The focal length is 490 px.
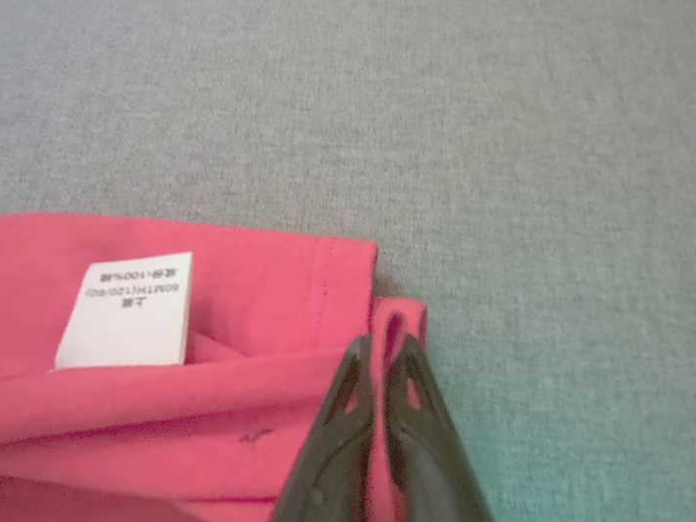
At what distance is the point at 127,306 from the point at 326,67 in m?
0.14

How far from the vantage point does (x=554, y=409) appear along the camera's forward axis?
131 millimetres

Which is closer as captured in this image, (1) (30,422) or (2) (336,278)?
(1) (30,422)

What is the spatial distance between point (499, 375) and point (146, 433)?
0.09m

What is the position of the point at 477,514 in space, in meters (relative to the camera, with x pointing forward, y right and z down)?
(0.058, 0.016, 0.032)

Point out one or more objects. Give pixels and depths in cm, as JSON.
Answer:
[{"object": "label", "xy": [130, 310], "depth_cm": 11.4}]

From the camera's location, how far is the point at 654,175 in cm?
16.8

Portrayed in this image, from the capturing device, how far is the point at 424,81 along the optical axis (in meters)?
0.20

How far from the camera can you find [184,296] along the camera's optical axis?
4.50 inches

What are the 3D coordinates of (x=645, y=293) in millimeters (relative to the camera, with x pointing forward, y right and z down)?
(145, 93, 10)

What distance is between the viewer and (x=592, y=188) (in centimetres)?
16.7

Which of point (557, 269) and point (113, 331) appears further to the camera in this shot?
point (557, 269)

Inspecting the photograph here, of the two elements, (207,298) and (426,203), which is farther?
(426,203)

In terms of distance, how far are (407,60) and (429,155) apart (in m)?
0.06

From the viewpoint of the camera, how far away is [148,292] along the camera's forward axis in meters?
0.12

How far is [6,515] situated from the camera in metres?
0.12

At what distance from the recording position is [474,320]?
147mm

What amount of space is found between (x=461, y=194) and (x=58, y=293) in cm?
12.7
